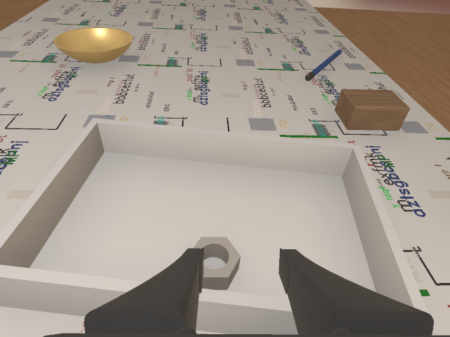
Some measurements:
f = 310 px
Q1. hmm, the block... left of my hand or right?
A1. right

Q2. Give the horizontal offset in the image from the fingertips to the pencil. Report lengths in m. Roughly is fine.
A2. 0.13 to the right

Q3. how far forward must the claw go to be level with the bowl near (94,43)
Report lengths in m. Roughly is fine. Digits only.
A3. 0.33

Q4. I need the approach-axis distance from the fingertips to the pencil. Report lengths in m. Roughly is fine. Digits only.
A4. 0.31

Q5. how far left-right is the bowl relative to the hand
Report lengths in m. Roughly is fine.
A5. 0.19 to the left

